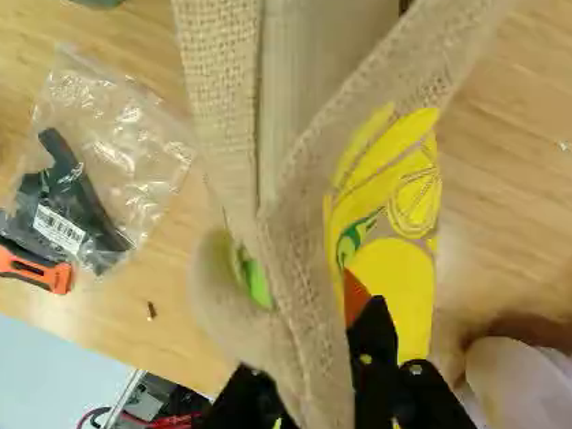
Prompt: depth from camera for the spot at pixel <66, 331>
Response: 464 mm

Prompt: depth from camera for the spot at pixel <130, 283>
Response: 421 mm

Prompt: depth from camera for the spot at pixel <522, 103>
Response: 276 mm

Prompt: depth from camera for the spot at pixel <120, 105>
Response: 359 mm

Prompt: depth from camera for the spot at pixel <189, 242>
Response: 389 mm

